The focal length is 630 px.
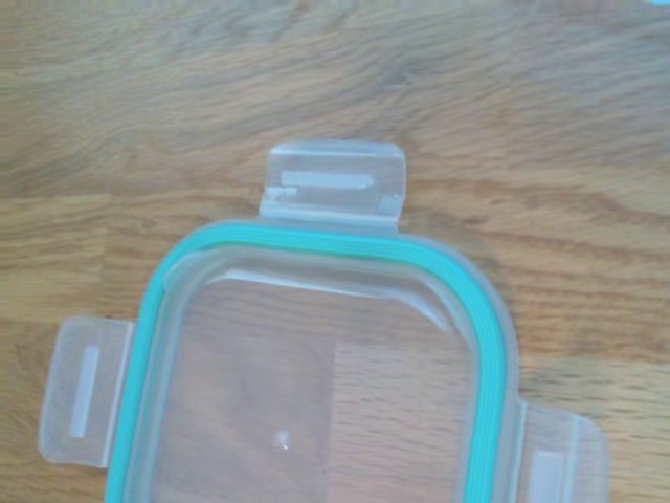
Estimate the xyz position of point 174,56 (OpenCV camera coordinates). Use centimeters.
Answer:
(-6.4, -7.6, 24.0)

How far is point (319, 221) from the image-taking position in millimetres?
195

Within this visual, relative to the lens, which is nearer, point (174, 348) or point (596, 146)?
point (596, 146)

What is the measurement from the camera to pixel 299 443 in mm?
192

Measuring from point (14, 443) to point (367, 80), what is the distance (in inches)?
7.54

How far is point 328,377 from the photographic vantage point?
0.19m

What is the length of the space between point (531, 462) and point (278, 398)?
7.7 cm

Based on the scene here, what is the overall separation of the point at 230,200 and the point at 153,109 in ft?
0.18

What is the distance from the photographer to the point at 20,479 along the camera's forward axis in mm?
240

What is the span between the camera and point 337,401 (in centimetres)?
18.9

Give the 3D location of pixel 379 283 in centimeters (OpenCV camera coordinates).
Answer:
(1.1, 0.9, 18.9)

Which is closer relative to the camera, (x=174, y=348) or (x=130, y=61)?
(x=174, y=348)

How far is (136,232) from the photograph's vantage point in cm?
23.4

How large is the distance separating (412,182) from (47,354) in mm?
157

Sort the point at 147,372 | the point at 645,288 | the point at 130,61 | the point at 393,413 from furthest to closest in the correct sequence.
1. the point at 130,61
2. the point at 147,372
3. the point at 393,413
4. the point at 645,288

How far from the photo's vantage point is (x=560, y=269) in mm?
169

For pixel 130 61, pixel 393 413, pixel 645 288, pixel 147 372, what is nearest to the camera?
pixel 645 288

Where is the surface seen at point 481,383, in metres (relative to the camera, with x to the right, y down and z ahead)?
(0.037, 0.034, 0.168)

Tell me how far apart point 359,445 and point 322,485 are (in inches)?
0.66

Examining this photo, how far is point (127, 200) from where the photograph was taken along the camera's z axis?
0.24 meters

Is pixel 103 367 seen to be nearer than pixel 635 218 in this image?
No

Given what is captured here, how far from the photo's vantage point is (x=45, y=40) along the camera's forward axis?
27.4cm

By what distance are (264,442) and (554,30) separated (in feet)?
0.49
